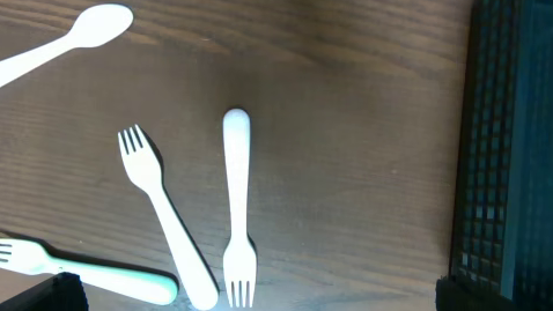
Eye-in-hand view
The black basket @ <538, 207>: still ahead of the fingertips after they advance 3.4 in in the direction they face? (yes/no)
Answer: yes
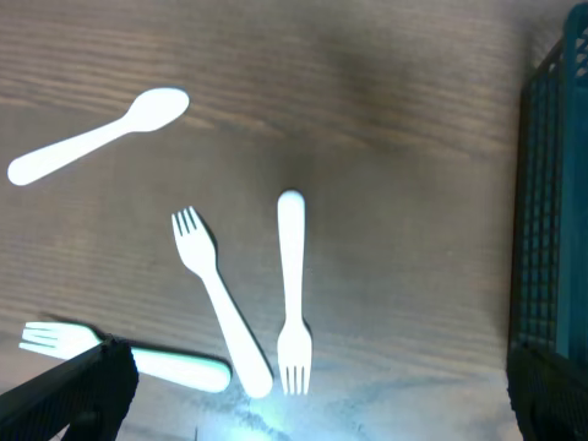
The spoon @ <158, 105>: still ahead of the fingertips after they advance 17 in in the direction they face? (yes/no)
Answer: no
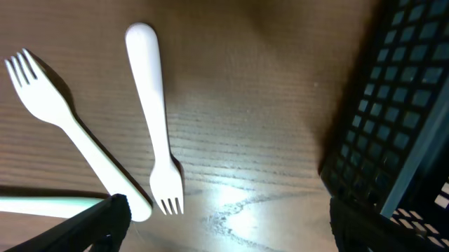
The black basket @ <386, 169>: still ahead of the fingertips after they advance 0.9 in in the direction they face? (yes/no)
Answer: yes
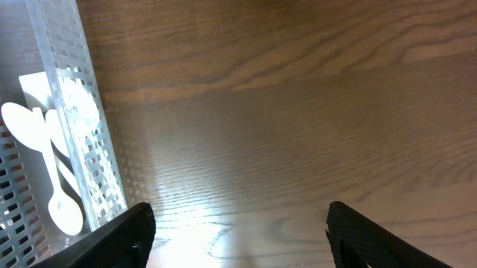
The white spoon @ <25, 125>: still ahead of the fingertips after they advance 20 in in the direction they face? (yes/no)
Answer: no
